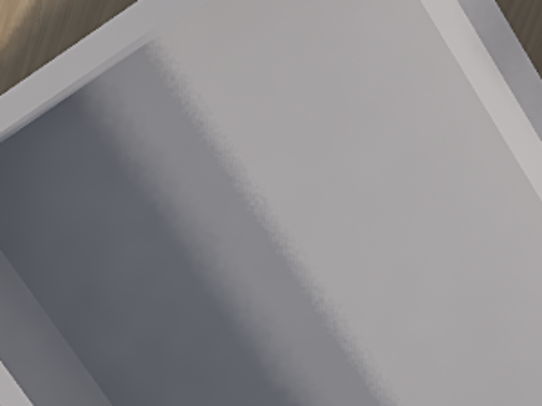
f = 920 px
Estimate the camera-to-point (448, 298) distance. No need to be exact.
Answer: 27 cm
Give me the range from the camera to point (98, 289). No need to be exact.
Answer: 27 cm
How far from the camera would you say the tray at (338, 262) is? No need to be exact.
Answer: 27 cm
